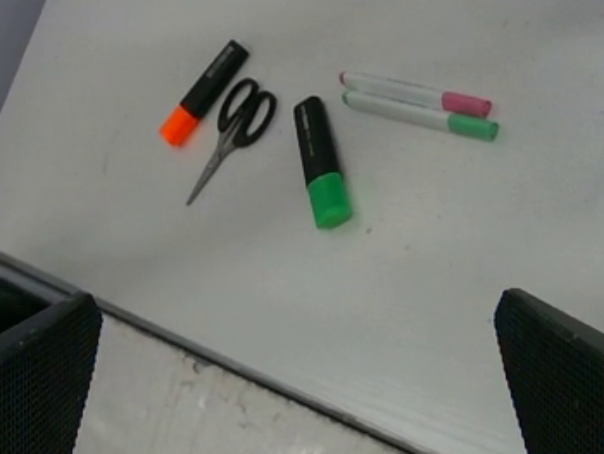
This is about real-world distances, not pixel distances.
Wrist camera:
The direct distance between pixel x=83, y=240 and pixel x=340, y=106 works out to 29.6 cm.
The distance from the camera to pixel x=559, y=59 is 40.5 cm.
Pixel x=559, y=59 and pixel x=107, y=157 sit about 43.1 cm from each other.
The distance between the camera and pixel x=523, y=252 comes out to 38.4 cm.
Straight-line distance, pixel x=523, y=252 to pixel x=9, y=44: 74.9 cm.
